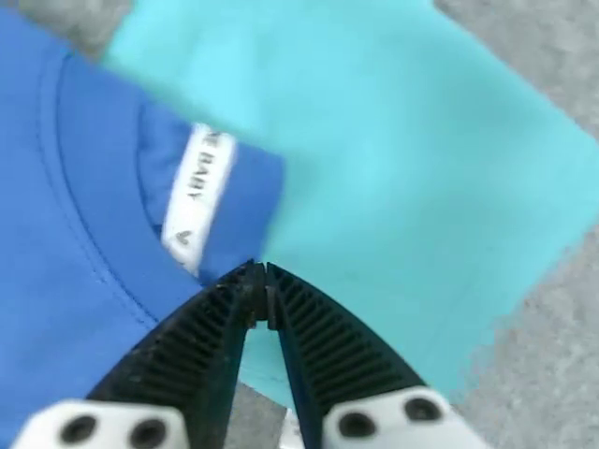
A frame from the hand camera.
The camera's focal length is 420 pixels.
Question: How long would a straight line from the folded teal shirt seen at (x=392, y=139) to the white label seen at (x=192, y=201) be?
Answer: It comes to 7.3 centimeters.

Question: In this picture, how far from the camera is the white label seen at (x=192, y=201)?
Answer: 12.7 centimeters or so.

Question: Who's farther from the camera here, the spot at pixel (x=306, y=300) or the folded teal shirt seen at (x=392, y=139)?
Answer: The farther one is the folded teal shirt seen at (x=392, y=139).

Question: checking depth order, the spot at pixel (x=534, y=80) or the spot at pixel (x=202, y=263) nearer the camera?
Answer: The spot at pixel (x=202, y=263) is closest.

Question: How far does the spot at pixel (x=489, y=128) sit from the spot at pixel (x=202, y=263)?
Answer: I get 11.2 centimeters.

Question: How far away does the spot at pixel (x=489, y=128) sit from the point where this was shot?
Answer: 15.5 centimeters, roughly.

Question: I want to know how far the spot at pixel (x=42, y=264) is from the camera.
Answer: Its depth is about 12.0 centimeters.

Question: In this picture, how far from the camera is the spot at pixel (x=191, y=39)?
Answer: Roughly 13.0 centimeters.

